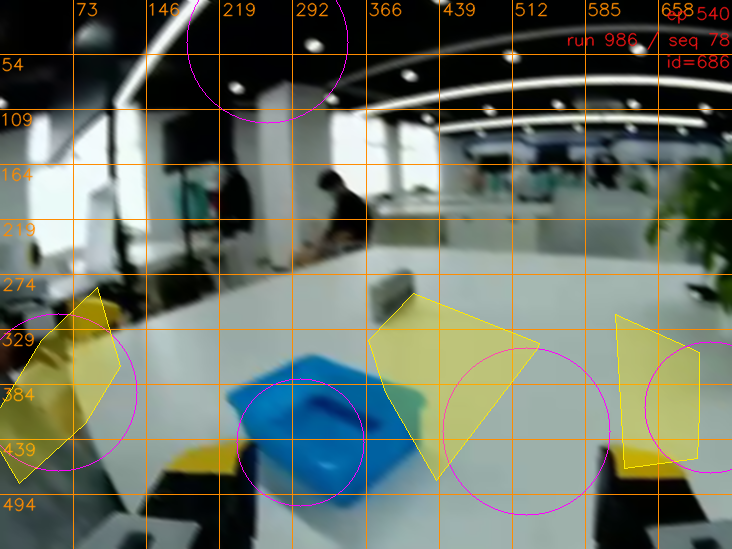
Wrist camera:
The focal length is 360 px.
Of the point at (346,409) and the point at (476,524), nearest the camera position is the point at (476,524).
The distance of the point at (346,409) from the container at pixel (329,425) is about 3 centimetres.
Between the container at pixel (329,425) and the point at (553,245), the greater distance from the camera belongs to the point at (553,245).
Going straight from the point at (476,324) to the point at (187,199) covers 183 centimetres.
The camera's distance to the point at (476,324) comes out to 58 centimetres.
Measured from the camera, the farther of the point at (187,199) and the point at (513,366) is the point at (187,199).
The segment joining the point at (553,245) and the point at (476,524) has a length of 157 centimetres.
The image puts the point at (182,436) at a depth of 35 centimetres.
